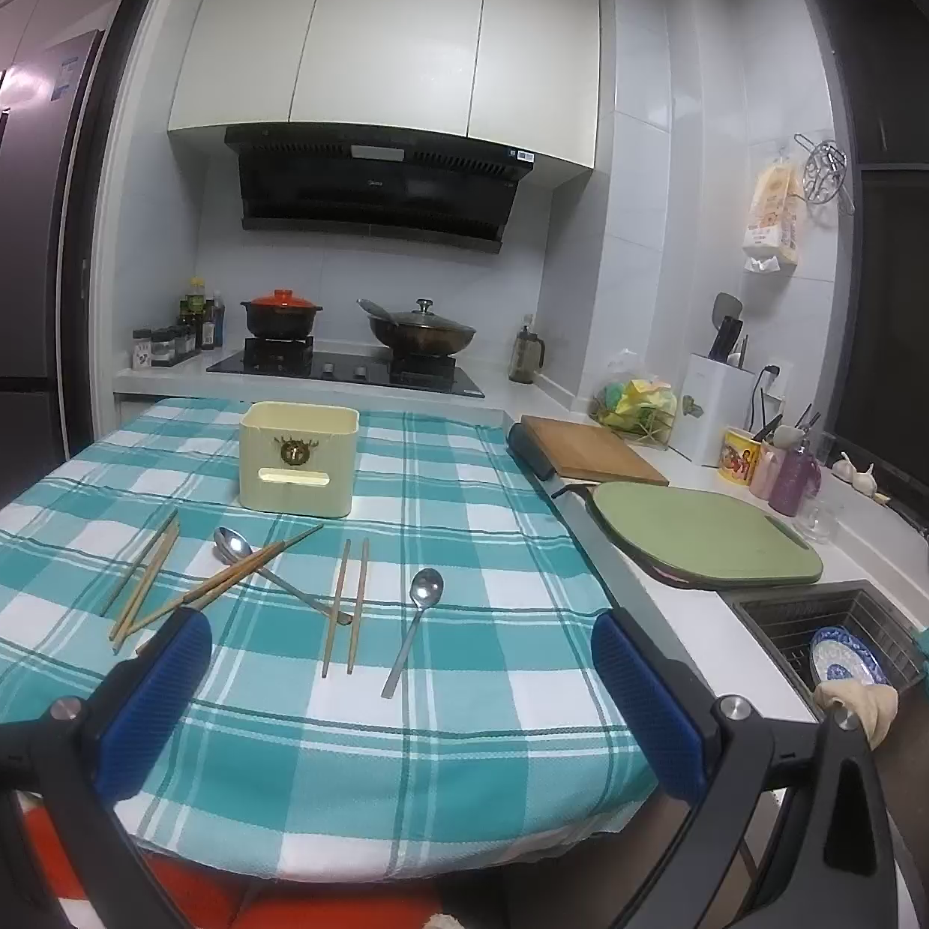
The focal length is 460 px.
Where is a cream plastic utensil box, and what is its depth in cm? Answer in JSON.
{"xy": [296, 450], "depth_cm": 58.8}
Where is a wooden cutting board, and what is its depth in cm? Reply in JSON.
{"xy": [592, 453], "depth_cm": 79.1}
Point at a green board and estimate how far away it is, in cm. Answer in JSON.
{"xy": [705, 537], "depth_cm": 53.0}
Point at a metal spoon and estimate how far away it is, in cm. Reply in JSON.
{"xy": [426, 591], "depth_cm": 48.4}
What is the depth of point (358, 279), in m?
1.50
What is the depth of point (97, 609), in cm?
38.2
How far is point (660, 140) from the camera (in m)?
0.88
